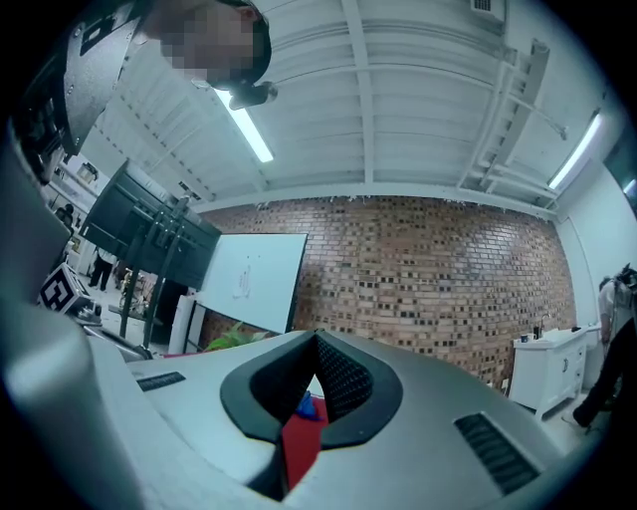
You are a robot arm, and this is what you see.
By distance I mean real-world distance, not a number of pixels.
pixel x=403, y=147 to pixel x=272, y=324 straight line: 2.64 metres
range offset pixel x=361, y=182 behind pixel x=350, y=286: 0.76 metres
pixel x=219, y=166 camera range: 2.38 metres
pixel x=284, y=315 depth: 1.23 metres
